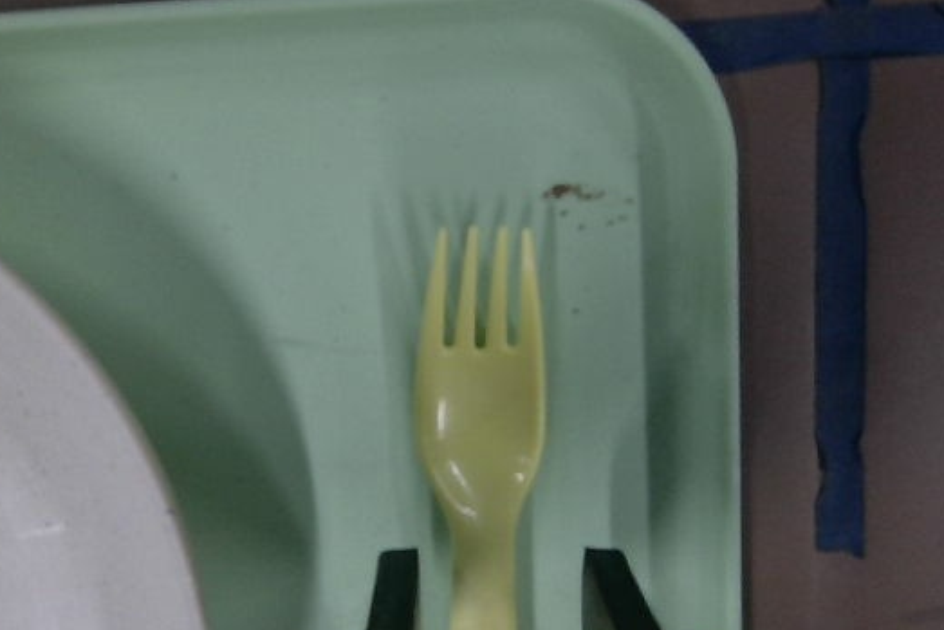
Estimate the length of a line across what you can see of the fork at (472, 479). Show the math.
Actual size ≈ 2.0 cm
Endpoints: (430, 479), (533, 479)
Size in pixels = 533 − 430 = 103 px
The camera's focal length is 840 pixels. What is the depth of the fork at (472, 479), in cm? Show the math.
Distance from the camera = focal length × actual size / size in pixels = 840 × 2.0 / 103 = 16.3 cm
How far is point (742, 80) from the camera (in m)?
0.16
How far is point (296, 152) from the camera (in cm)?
15.9
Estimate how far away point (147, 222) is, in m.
0.16
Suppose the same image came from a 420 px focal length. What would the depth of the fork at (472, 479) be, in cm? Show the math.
Distance from the camera = focal length × actual size / size in pixels = 420 × 2.0 / 103 = 8.2 cm
